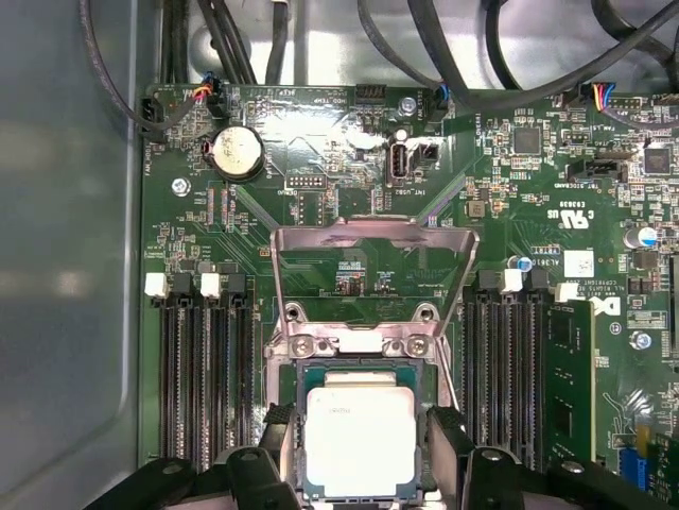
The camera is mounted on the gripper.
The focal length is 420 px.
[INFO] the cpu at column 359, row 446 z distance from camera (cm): 16.7
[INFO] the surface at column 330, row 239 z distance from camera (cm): 17.7
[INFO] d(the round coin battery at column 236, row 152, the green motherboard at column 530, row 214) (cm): 12.7
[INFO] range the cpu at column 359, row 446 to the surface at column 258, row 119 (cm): 14.1
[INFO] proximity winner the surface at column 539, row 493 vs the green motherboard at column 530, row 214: surface at column 539, row 493
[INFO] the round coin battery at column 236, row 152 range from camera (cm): 17.0
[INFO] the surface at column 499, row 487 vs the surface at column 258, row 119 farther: surface at column 258, row 119
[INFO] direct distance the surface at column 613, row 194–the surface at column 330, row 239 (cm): 12.5
